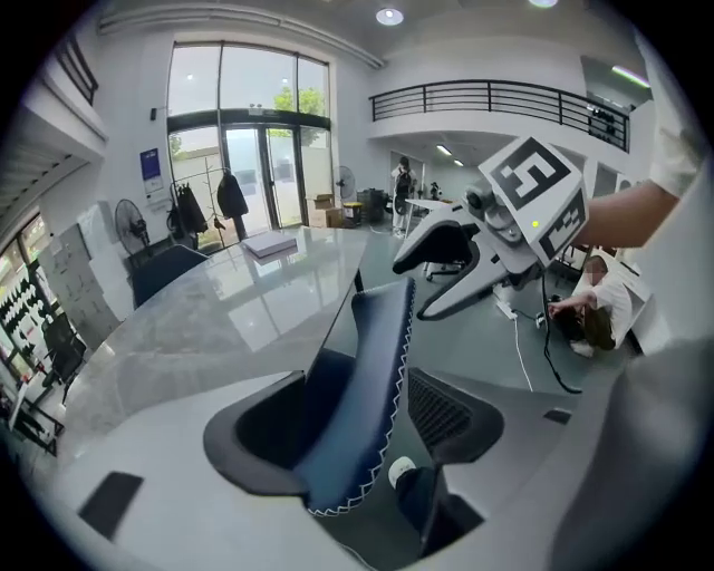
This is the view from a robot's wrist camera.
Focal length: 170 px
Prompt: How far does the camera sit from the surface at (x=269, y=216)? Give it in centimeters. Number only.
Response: 330

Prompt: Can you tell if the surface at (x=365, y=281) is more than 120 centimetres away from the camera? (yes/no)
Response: Yes.

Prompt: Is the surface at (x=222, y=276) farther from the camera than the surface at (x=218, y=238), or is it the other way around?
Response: surface at (x=218, y=238)

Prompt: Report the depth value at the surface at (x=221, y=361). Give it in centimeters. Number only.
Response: 22

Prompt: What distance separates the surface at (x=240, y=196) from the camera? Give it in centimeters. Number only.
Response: 230

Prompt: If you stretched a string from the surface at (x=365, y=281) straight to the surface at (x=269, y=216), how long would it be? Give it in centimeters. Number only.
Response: 290

